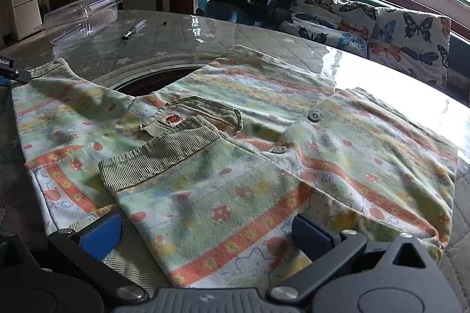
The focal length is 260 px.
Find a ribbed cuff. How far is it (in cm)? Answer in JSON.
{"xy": [127, 170], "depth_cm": 19.0}
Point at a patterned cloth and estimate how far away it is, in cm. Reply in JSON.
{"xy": [363, 169], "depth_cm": 19.0}
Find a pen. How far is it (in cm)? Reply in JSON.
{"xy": [140, 25], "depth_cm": 51.6}
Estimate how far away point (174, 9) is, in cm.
246.9
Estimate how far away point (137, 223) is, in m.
0.145
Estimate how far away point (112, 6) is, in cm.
53.4
